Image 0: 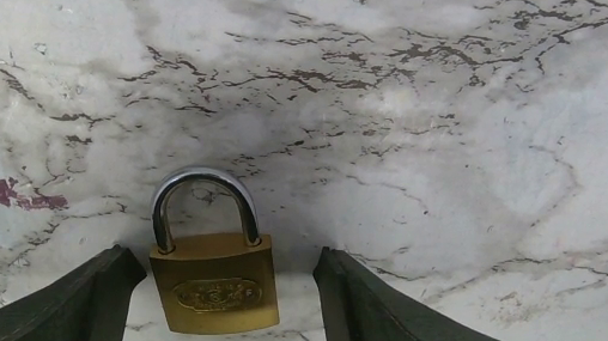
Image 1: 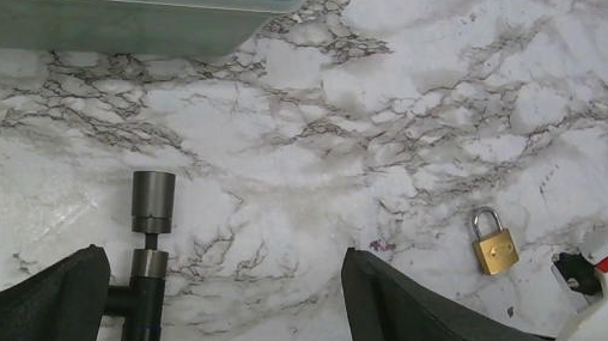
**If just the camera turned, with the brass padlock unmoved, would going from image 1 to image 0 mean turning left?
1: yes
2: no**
2

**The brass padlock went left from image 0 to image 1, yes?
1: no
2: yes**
1

